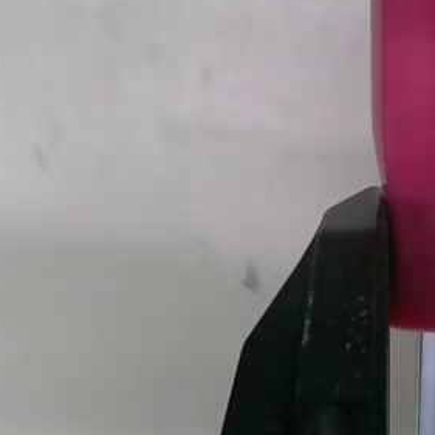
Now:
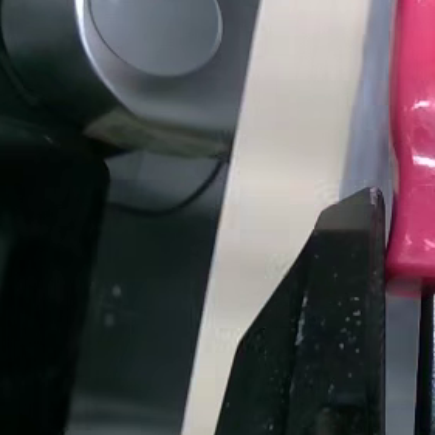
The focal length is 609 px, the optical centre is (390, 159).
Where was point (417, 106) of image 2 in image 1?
moved
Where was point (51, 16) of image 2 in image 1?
out of view
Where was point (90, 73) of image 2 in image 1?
out of view
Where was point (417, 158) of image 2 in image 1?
moved
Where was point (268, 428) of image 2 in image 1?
on the gripper
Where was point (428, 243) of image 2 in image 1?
moved
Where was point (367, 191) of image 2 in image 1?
on the gripper
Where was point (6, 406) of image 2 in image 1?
out of view
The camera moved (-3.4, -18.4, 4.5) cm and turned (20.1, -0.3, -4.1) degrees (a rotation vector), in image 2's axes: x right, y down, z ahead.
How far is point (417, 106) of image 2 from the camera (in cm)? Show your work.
In image 1: it moved, so can't triangulate
Depth ~ 9.3 cm
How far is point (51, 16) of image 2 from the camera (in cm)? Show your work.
In image 1: out of view, so can't triangulate
Depth ~ 23.2 cm
